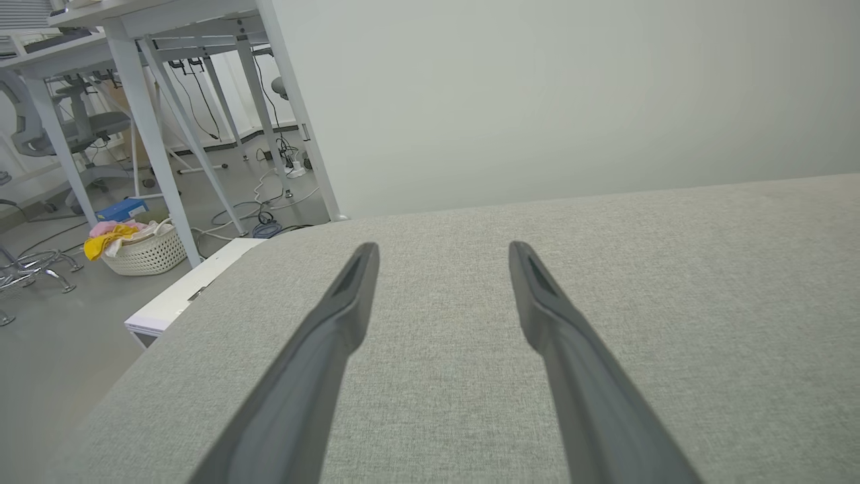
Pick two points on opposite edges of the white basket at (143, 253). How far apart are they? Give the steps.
Physical span: about 13.3 cm
Endpoints: (136, 240), (154, 273)
Span in the image = sqrt((154 - 136)^2 + (273 - 240)^2) = 38 px
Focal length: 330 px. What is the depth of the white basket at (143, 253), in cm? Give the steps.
Distance from the camera = focal length * physical span / span in the image = 330 * 13.3 / 38 = 115.5 cm
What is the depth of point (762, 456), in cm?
15.8
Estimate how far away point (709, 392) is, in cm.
18.9
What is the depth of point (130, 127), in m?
1.999
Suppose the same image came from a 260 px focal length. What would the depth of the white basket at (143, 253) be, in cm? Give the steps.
Distance from the camera = focal length * physical span / span in the image = 260 * 13.3 / 38 = 91.0 cm
